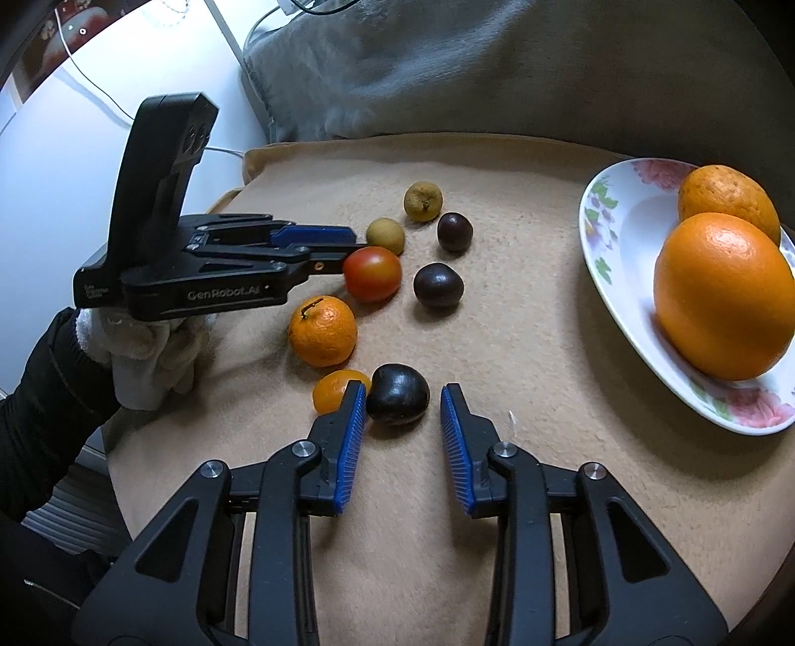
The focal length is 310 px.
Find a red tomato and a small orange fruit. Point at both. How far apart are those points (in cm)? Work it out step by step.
Red tomato: at (371, 270), depth ≈ 16.1 cm
Small orange fruit: at (321, 333), depth ≈ 14.3 cm
Offset across the image ≈ 3.9 cm
Depth offset = 16.1 - 14.3 = 1.8 cm
Straight-line distance = sqrt(offset across the image^2 + depth offset^2) = sqrt(3.9^2 + 1.8^2) = 4.3 cm
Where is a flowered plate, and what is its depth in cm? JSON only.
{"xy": [627, 207], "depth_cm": 13.2}
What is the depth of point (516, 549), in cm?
4.3
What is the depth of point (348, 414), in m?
0.098
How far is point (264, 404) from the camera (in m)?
0.159
